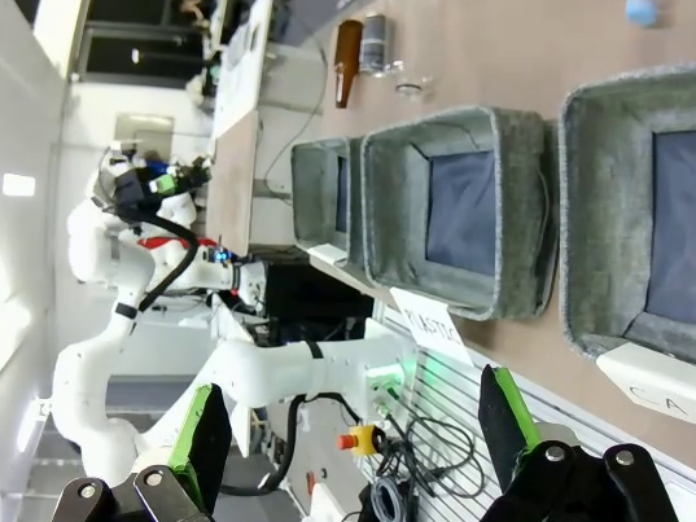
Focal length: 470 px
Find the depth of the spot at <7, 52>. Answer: 2726mm
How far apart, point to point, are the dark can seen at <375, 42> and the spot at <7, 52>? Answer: 3513mm
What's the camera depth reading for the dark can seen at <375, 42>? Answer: 803mm
